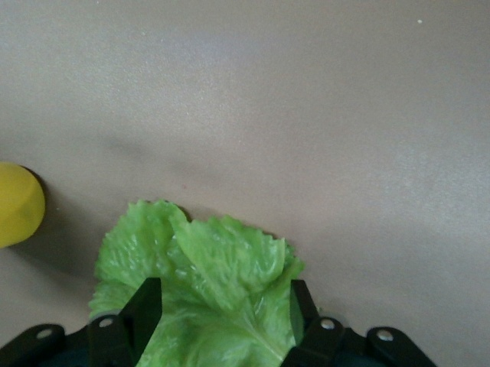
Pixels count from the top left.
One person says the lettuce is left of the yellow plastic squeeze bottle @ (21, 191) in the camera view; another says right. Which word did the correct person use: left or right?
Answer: right
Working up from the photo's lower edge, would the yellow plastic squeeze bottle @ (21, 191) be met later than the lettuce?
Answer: yes
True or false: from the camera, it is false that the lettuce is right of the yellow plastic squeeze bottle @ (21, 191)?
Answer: false
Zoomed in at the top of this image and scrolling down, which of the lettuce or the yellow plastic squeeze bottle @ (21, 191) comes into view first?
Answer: the yellow plastic squeeze bottle
